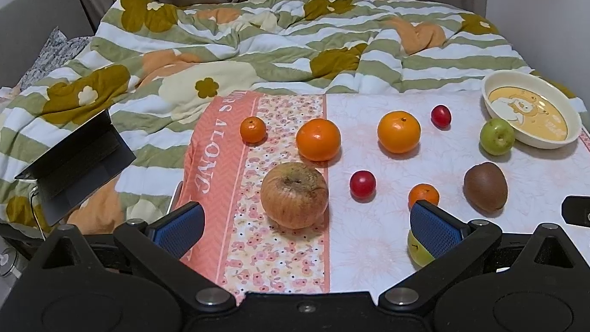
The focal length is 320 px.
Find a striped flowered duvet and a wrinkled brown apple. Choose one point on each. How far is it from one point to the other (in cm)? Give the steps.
Striped flowered duvet: pixel (287, 47), depth ≈ 100.6 cm
Wrinkled brown apple: pixel (294, 195), depth ≈ 30.9 cm
Gap across the image ≈ 33.6 cm
Depth gap = 100.6 − 30.9 = 69.7 cm
Total distance = √(gap across the image² + depth gap²) = √(33.6² + 69.7²) = 77.4 cm
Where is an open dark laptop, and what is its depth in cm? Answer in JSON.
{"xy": [77, 154], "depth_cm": 69.9}
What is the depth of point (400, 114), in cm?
41.1
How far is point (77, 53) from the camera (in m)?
1.07
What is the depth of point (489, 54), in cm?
95.8
